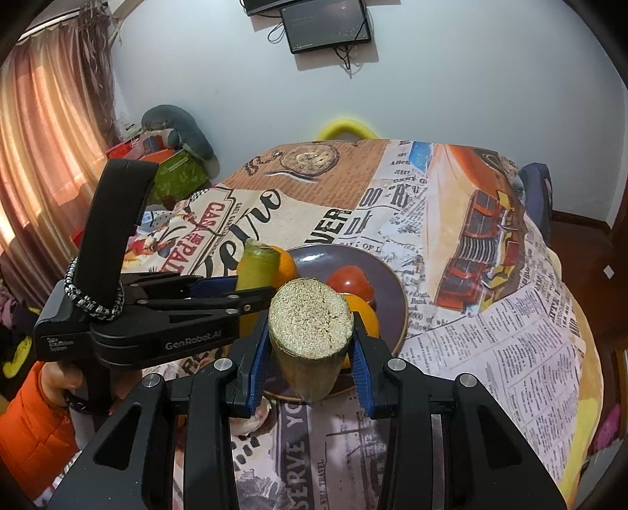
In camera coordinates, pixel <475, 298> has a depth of twenty-two centimetres.
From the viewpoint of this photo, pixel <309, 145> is fifty-six centimetres away.
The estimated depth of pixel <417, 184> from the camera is thirty-eight centimetres.
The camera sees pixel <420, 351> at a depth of twenty centimetres.
